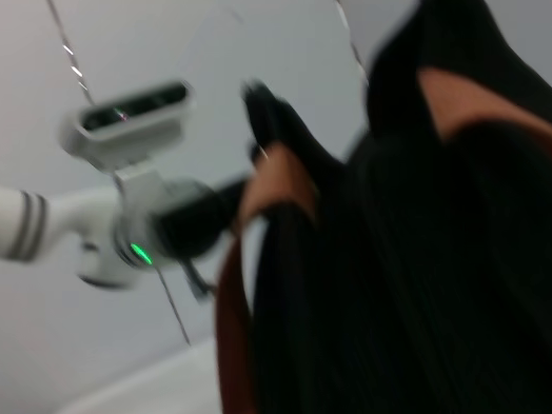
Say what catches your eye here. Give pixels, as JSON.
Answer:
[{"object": "bag", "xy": [492, 254]}]

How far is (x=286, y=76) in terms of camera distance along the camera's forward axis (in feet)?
3.10

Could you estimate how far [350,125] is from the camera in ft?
3.24

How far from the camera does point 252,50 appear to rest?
0.92 metres

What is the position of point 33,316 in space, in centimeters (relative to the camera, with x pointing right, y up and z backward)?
(-32.0, -14.4, -86.0)

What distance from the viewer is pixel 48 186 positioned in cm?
85.3

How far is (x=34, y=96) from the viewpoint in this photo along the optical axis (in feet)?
2.74

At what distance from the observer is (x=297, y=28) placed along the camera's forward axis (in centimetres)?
94.1

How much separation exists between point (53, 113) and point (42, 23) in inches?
4.50

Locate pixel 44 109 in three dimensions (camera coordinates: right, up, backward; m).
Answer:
(-0.301, 0.128, -0.840)

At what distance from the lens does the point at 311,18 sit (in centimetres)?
94.6

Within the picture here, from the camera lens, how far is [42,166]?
2.780 feet

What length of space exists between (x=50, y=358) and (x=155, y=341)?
13.9cm

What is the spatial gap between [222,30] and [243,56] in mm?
47

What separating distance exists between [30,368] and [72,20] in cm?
46.2
